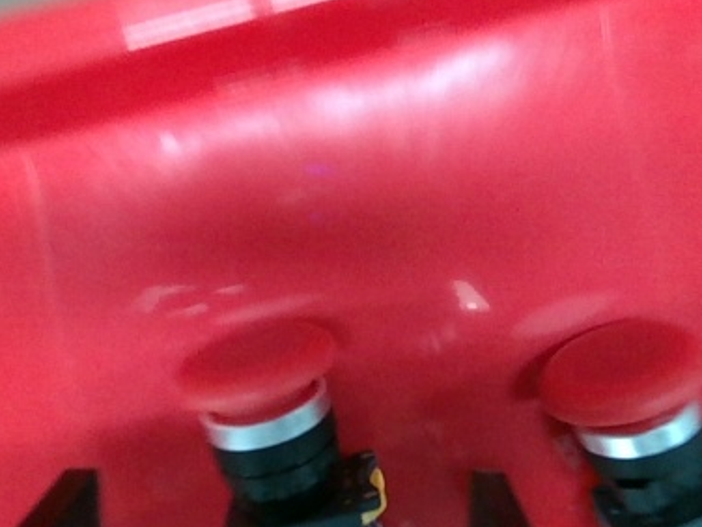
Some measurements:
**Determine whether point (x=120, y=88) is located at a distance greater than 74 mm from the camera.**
yes

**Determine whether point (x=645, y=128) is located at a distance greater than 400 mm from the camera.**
no

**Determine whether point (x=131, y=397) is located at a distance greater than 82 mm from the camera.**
yes

